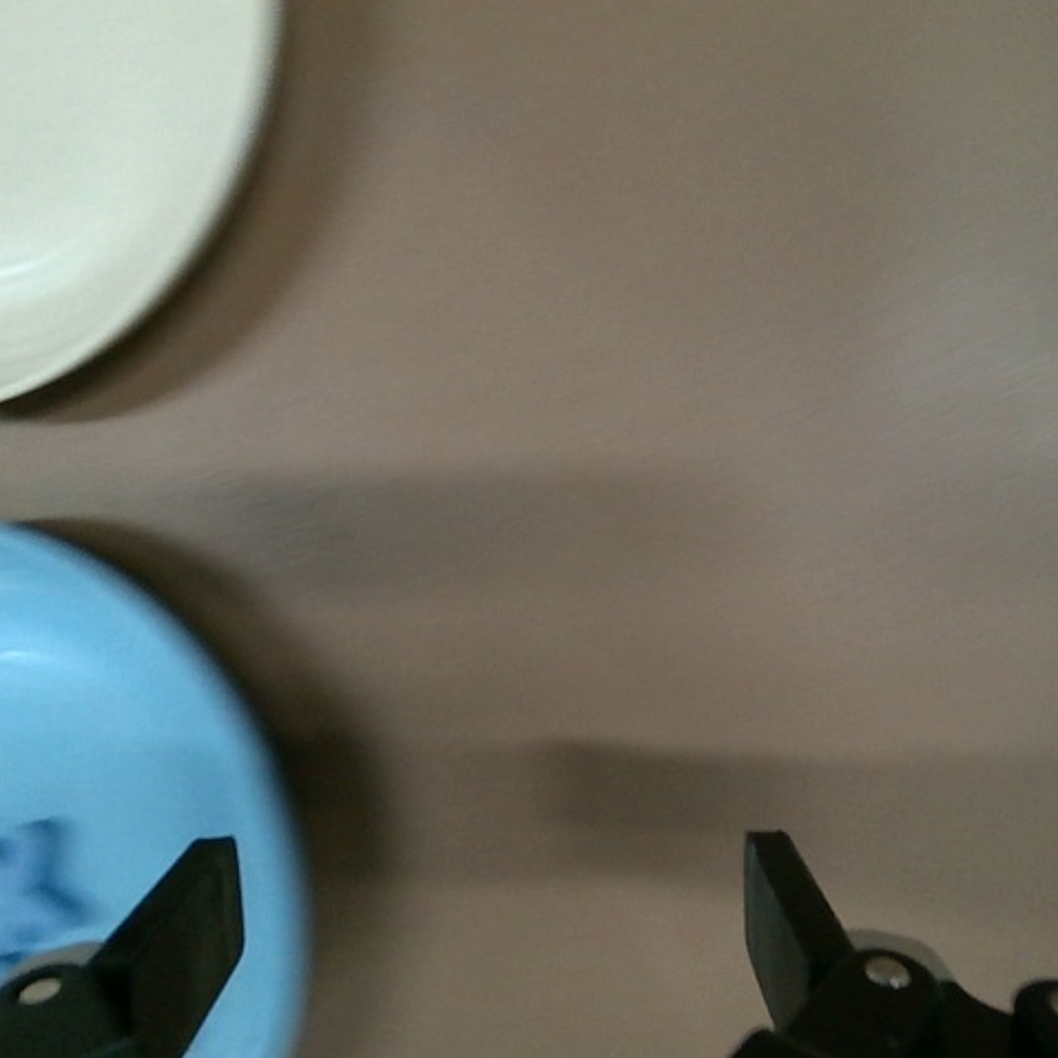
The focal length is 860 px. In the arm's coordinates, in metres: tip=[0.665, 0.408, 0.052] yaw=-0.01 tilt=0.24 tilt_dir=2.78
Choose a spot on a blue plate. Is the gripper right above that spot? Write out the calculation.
Blue plate: at (43, 740)
Spot straight below the gripper: (556, 761)
Error right in the image ≈ -0.149 m
Error up in the image ≈ 0.000 m
Image right, in the arm's axes = (cos(yaw), sin(yaw)) = (cos(-0.01), sin(-0.01)) = (1.000, -0.010)
Image up, in the arm's axes = (-sin(yaw), cos(yaw)) = (0.010, 1.000)
Move = error right × image right + error up × image up = -0.149 × (1.000, -0.010) + 0.000 × (0.010, 1.000) = (-0.149, 0.001) m
Target = tip + move = (0.665, 0.408) + (-0.149, 0.001) = (0.516, 0.409) m
Length of the move = √((-0.149)² + 0.001²) = 0.149 m
Lined up (within 0.02 m)? 0.149 ≥ 0.02, so no
